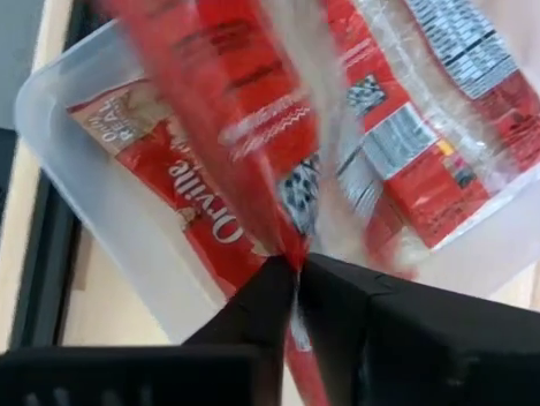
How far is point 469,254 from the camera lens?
0.735ft

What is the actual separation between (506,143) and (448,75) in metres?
0.05

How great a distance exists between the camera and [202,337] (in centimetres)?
6.0

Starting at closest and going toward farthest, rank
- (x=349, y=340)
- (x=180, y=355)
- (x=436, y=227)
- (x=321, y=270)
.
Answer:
(x=180, y=355) < (x=349, y=340) < (x=321, y=270) < (x=436, y=227)

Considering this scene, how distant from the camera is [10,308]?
19.9 cm

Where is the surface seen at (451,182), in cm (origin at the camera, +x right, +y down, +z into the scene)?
(9.5, -1.1, 19.8)

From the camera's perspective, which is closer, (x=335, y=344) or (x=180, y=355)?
(x=180, y=355)

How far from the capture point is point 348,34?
0.20 meters

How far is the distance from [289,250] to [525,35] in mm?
262

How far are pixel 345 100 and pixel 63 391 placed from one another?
187 mm

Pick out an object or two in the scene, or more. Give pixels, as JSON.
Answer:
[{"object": "red popcorn bag", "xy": [220, 99]}]

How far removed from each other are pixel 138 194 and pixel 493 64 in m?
0.20

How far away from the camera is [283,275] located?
87 mm

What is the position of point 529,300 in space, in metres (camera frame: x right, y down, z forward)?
(0.165, 0.062, 0.241)

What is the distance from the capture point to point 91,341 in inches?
7.80

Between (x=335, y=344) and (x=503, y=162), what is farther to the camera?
(x=503, y=162)

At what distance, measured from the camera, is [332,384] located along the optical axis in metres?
0.08

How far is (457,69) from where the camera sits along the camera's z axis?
20.3cm
